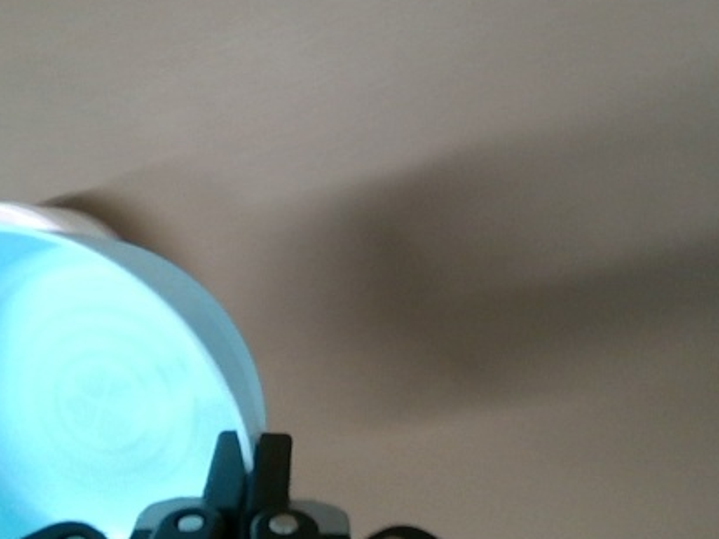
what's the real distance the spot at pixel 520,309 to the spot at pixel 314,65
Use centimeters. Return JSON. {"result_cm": 15.2}
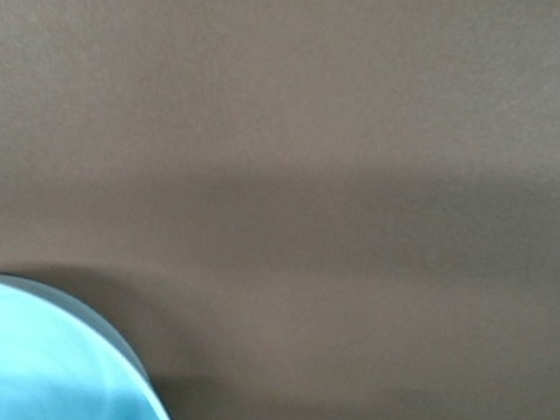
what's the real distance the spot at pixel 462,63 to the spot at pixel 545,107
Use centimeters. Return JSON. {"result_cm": 2.7}
